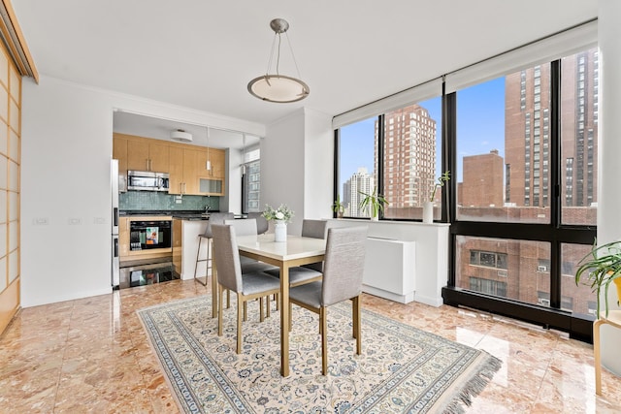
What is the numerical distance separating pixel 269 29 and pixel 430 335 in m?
2.86

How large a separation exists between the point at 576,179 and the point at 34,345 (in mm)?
4564

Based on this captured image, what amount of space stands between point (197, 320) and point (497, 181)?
324cm

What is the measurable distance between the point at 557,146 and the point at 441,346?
6.55 ft

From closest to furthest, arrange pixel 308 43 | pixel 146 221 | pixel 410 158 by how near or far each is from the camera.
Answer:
pixel 308 43
pixel 410 158
pixel 146 221

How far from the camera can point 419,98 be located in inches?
131

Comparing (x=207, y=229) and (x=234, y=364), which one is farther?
(x=207, y=229)

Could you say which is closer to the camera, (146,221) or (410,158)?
(410,158)

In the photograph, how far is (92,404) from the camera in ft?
4.89

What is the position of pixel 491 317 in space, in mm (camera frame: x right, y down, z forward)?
(1757, 1074, 2691)

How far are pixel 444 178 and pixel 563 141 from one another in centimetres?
102

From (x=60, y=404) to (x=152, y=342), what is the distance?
688 millimetres

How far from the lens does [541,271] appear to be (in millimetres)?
2539

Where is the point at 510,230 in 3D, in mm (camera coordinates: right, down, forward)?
(1938, 225, 2682)

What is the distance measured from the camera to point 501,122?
281cm

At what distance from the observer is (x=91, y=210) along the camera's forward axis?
11.0 ft

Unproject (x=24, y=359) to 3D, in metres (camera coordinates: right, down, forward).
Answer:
(-2.00, 1.07, 1.94)

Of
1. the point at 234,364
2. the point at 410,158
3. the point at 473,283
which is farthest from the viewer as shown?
the point at 410,158

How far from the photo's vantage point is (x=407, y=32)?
7.61 feet

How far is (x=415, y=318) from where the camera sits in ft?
8.80

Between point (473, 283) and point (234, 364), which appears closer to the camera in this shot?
point (234, 364)

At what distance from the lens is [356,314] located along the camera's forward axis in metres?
2.05

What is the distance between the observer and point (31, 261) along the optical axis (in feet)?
9.82
